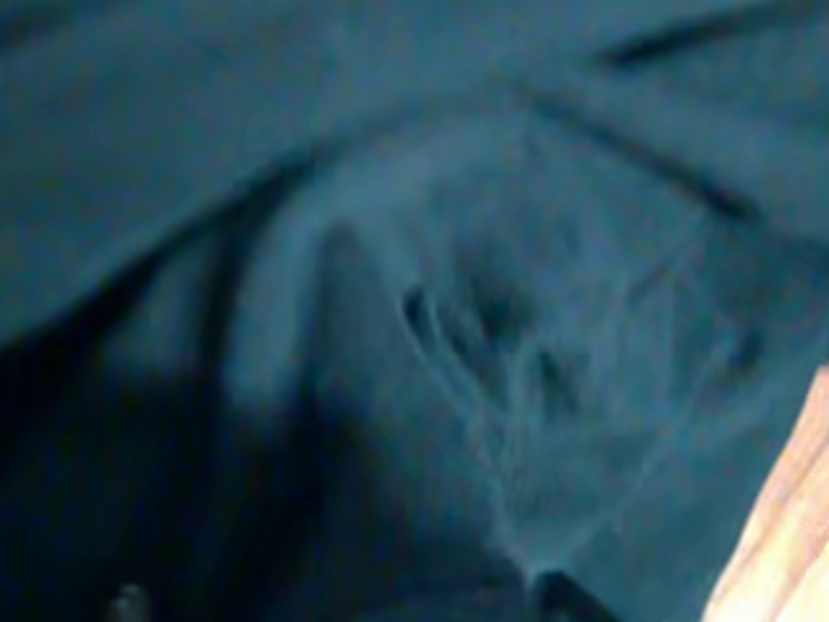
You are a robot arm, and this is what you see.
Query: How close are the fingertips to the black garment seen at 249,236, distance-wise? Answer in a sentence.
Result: The separation between the fingertips and the black garment seen at 249,236 measures 4.7cm.
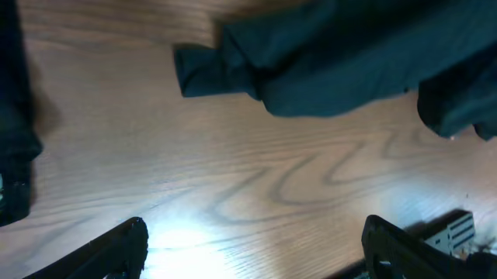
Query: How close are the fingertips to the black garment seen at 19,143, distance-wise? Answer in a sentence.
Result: The separation between the fingertips and the black garment seen at 19,143 measures 21.1cm.
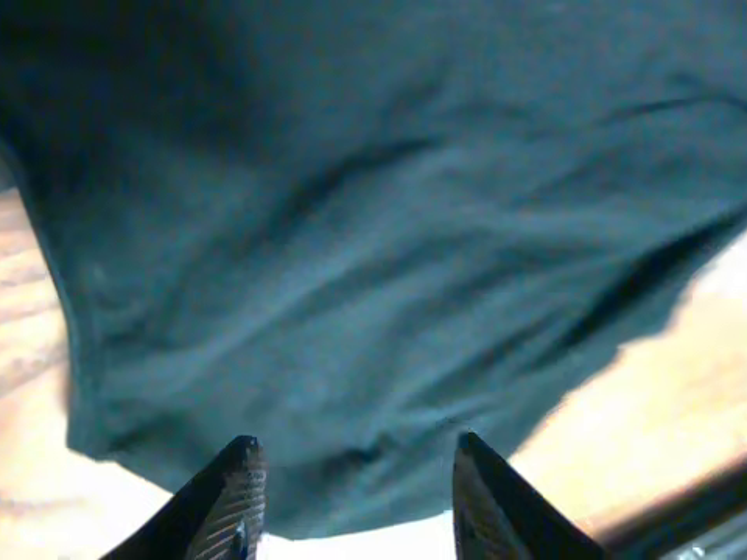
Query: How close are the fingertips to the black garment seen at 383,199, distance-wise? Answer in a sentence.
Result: The separation between the fingertips and the black garment seen at 383,199 measures 9.5cm.
